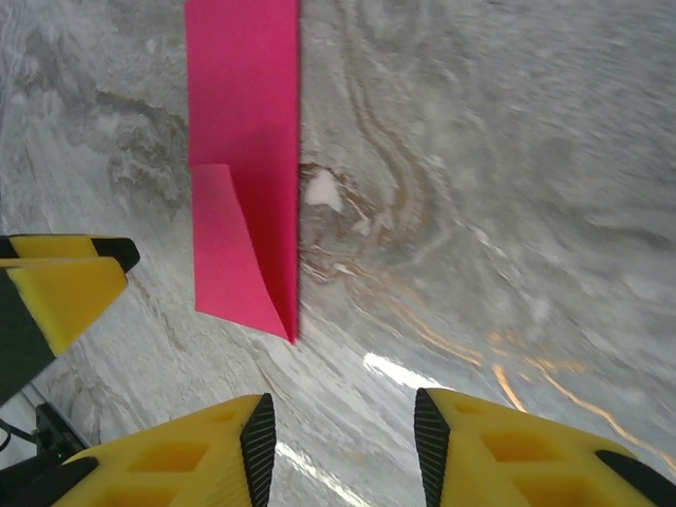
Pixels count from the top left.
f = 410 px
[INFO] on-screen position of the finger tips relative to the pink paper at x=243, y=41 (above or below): Below.
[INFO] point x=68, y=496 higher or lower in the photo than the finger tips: Lower.
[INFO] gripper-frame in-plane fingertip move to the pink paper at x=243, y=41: 5.1 centimeters to the left and 8.1 centimeters up.
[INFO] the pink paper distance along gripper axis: 17.4 centimeters.
